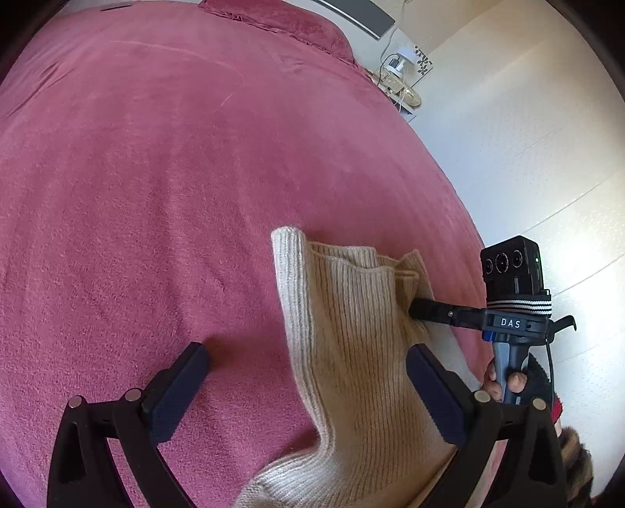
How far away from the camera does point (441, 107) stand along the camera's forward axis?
1.119 m

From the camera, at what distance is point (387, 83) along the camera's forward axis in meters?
1.091

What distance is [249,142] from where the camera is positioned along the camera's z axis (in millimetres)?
210

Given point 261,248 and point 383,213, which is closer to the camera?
point 261,248

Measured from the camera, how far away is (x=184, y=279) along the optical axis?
13.3 cm

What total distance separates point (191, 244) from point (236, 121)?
0.521ft

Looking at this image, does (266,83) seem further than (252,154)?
Yes

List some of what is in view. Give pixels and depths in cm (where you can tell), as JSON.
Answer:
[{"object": "black-and-white striped band", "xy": [519, 304]}, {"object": "small dark plate", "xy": [510, 322]}, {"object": "pink bed", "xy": [156, 195], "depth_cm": 13.9}]

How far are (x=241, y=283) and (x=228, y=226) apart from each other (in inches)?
1.71

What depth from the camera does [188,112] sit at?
0.598ft

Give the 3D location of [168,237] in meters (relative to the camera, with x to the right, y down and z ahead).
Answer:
(-0.088, -0.024, 0.135)

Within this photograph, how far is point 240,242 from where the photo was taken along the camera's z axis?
16.4 cm

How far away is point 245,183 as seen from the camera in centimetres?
18.6

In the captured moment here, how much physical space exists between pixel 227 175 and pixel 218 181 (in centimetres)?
1.2

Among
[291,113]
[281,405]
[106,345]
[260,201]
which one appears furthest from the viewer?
[291,113]

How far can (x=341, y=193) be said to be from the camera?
25.5 cm

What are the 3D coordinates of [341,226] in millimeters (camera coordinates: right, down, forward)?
(33, -47, 231)

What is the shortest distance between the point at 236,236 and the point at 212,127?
0.127 m
